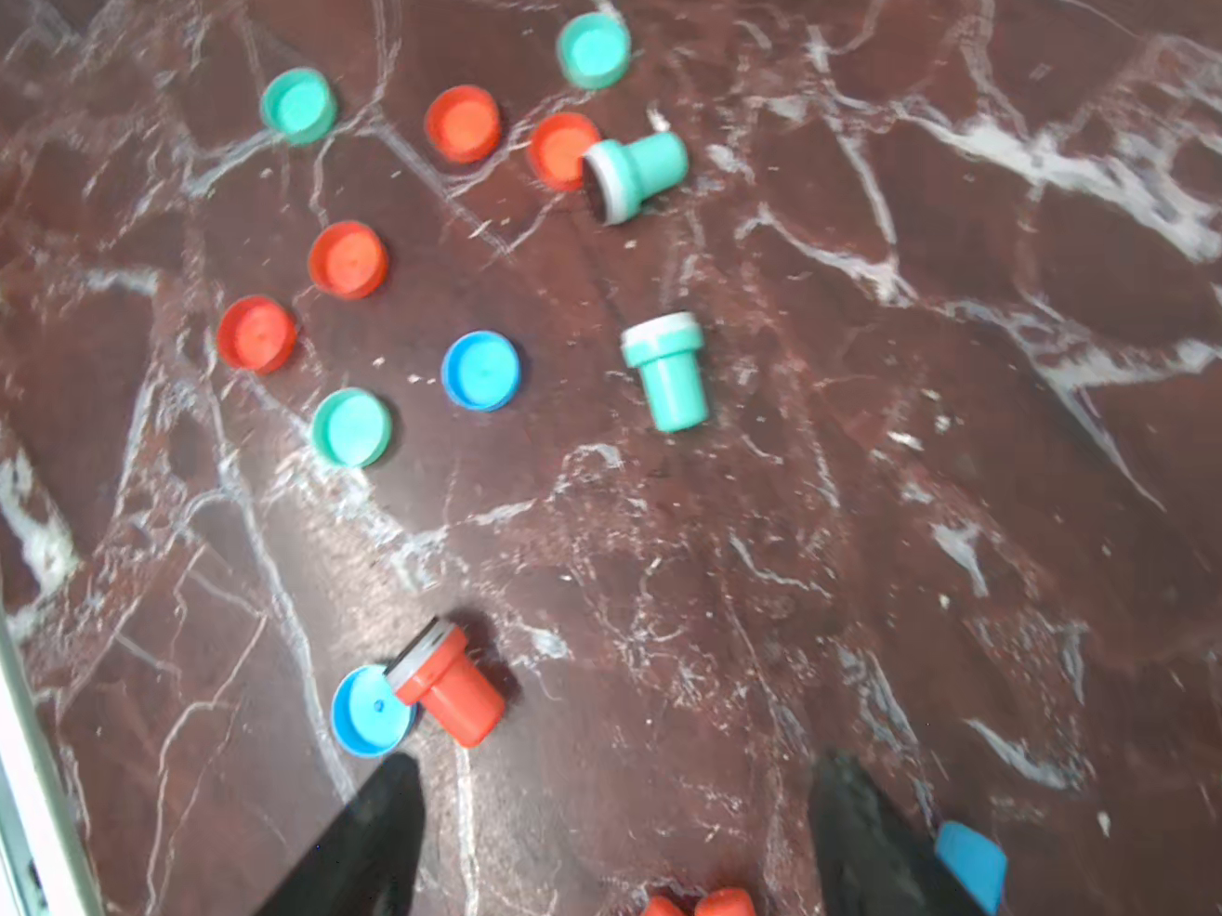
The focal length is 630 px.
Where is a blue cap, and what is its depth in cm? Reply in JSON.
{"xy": [482, 368], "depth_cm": 23.0}
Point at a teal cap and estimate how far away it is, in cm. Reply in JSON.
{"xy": [352, 422], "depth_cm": 23.1}
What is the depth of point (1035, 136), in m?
0.233
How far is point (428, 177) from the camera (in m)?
0.248
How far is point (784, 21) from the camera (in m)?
0.249
